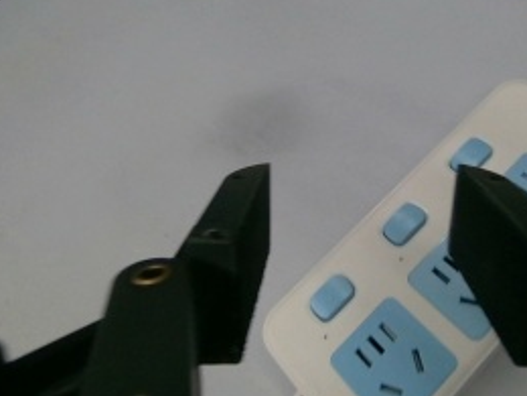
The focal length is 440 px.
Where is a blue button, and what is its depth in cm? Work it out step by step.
Location: (335, 293)
Edges: (315, 314), (348, 281)
Span in pixels = √((348 − 315)² + (314 − 281)²) = 47 px
Actual span ≈ 1.8 cm
Distance from the camera = focal length × actual span ÷ span in pixels = 440 × 1.8 ÷ 47 = 16.9 cm
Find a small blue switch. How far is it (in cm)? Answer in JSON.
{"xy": [477, 145], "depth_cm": 19.3}
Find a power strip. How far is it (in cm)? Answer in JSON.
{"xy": [382, 340], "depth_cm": 16.1}
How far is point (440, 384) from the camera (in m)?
0.15
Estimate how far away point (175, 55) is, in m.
0.34
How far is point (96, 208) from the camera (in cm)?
27.7
